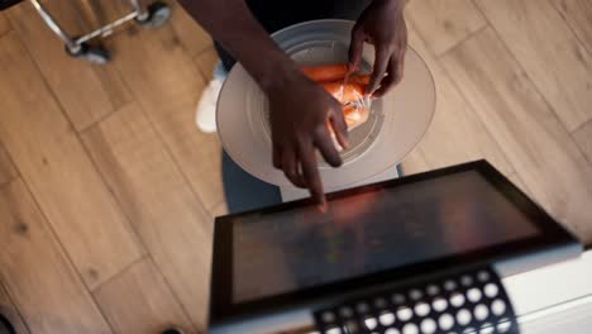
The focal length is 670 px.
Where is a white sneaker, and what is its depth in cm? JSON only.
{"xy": [210, 101], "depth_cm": 168.5}
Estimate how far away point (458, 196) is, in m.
0.872
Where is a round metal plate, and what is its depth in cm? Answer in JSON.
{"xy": [366, 139], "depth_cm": 106.6}
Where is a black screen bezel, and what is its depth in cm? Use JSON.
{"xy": [382, 277], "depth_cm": 74.6}
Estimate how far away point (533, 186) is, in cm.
171.0
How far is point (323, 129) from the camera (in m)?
0.819
